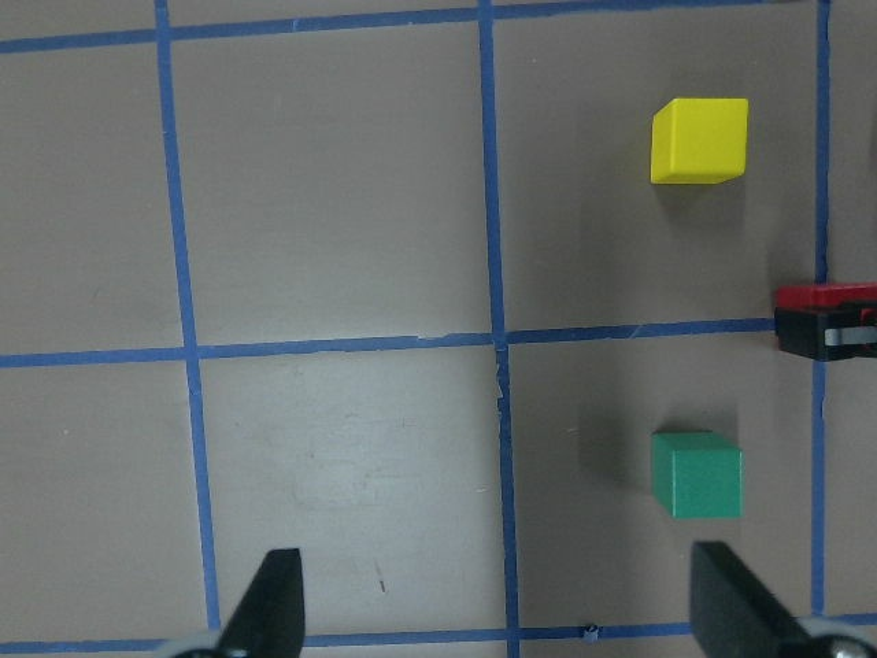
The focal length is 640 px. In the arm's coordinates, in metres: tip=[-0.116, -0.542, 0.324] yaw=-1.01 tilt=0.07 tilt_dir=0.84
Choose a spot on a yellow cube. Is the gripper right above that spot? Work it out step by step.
Yellow cube: pixel (699, 133)
Going straight down, the gripper lands at: (470, 385)
Gap right in the picture ≈ 0.154 m
Gap up in the picture ≈ 0.174 m
Picture right, in the arm's axes = (cos(yaw), sin(yaw)) = (cos(-1.01), sin(-1.01)) = (0.532, -0.847)
Picture up, in the arm's axes = (-sin(yaw), cos(yaw)) = (0.847, 0.532)
Move = gap right × picture right + gap up × picture up = 0.154 × (0.532, -0.847) + 0.174 × (0.847, 0.532) = (0.229, -0.038) m
New position = tip + move = (-0.116, -0.542) + (0.229, -0.038) = (0.113, -0.580) m
Distance to move = √(0.229² + (-0.038)²) = 0.232 m
Lined up (within 0.02 m)? 0.232 ≥ 0.02, so no
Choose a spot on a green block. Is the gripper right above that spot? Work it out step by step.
Green block: pixel (695, 465)
Going straight down, the gripper lands at: (470, 385)
Gap right in the picture ≈ 0.153 m
Gap up in the picture ≈ -0.051 m
Picture right, in the arm's axes = (cos(yaw), sin(yaw)) = (cos(-1.01), sin(-1.01)) = (0.532, -0.847)
Picture up, in the arm's axes = (-sin(yaw), cos(yaw)) = (0.847, 0.532)
Move = gap right × picture right + gap up × picture up = 0.153 × (0.532, -0.847) + (-0.051) × (0.847, 0.532) = (0.038, -0.157) m
New position = tip + move = (-0.116, -0.542) + (0.038, -0.157) = (-0.078, -0.699) m
Distance to move = √(0.038² + (-0.157)²) = 0.162 m
Lined up (within 0.02 m)? 0.162 ≥ 0.02, so no
